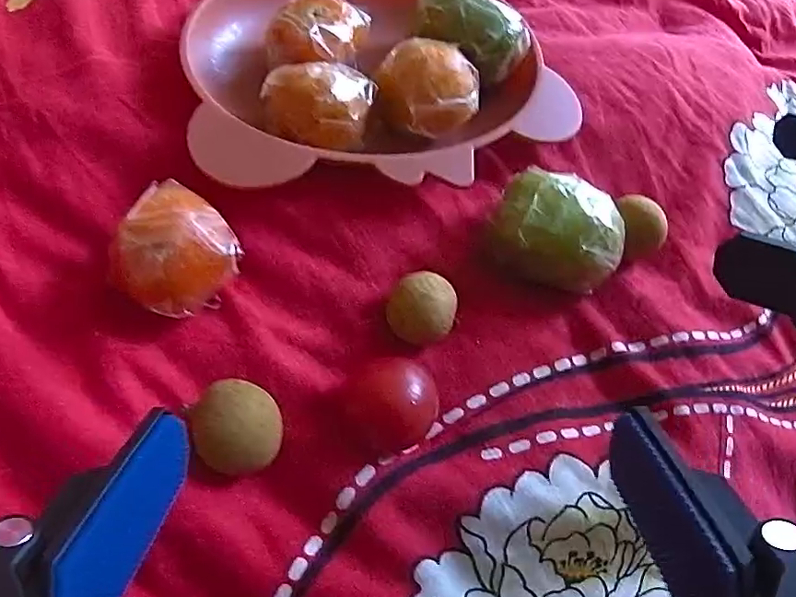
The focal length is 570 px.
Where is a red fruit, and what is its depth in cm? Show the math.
Location: (392, 403)
Opposite edges: (361, 434), (426, 369)
Apparent span = √((426 − 361)² + (434 − 369)²) = 92 px
Real span ≈ 2.6 cm
Depth = focal length × real span ÷ apparent span = 570 × 2.6 ÷ 92 = 16.1 cm
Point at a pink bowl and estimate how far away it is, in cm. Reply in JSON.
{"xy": [223, 59], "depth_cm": 21.5}
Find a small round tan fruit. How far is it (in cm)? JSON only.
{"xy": [234, 420], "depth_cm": 14.3}
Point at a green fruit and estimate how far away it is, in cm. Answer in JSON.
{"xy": [556, 229], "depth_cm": 18.3}
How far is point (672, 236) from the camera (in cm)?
21.9
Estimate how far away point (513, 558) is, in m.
0.147
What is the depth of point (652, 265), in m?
0.212
